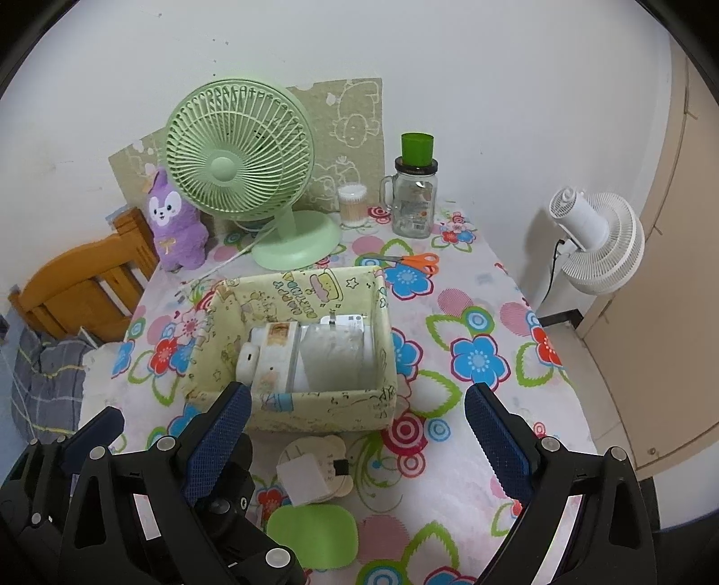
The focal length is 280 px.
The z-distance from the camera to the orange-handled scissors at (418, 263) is 44.9 centimetres.
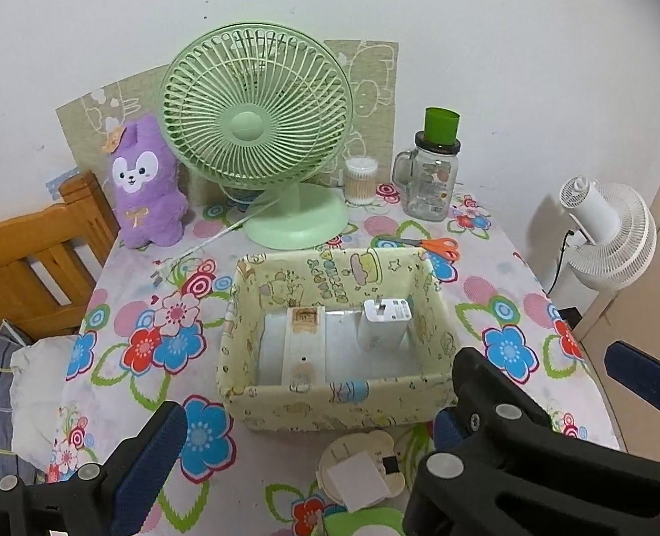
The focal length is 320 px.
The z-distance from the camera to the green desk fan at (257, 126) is 30.7 centimetres.
